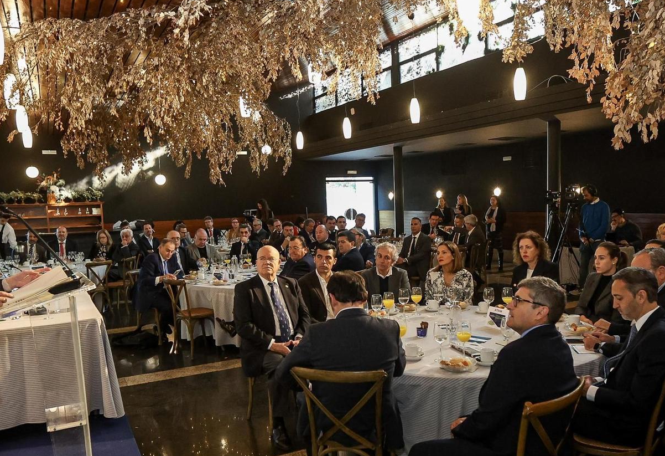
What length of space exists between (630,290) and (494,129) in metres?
10.6

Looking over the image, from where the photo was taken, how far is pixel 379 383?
2643mm

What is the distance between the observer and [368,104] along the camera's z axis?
1701 cm

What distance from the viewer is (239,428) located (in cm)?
419

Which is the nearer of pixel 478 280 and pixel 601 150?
pixel 478 280

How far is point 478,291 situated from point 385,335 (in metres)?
3.73

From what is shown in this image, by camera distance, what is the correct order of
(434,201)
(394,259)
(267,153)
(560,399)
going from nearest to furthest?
(560,399), (394,259), (267,153), (434,201)

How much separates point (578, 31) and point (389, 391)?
2024 millimetres

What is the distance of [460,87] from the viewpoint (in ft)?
47.6

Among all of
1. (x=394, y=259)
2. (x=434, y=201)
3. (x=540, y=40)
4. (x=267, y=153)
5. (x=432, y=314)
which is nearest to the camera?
(x=432, y=314)

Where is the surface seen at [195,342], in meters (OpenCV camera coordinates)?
(-1.68, 1.42, 6.92)

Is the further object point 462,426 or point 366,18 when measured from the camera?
point 366,18

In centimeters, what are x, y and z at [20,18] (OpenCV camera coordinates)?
(-305, -203, 593)

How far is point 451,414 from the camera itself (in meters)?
3.00

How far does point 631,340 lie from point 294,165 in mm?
17580

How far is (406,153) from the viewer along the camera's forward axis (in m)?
18.5

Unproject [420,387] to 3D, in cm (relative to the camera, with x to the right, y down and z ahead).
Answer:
(49, 87, 301)

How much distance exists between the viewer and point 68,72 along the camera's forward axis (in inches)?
254

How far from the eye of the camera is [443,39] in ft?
50.0

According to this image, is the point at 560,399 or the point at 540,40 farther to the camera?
the point at 540,40

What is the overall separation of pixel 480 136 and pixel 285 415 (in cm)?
1132

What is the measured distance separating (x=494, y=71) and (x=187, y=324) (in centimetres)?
994

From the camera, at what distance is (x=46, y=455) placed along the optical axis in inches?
141
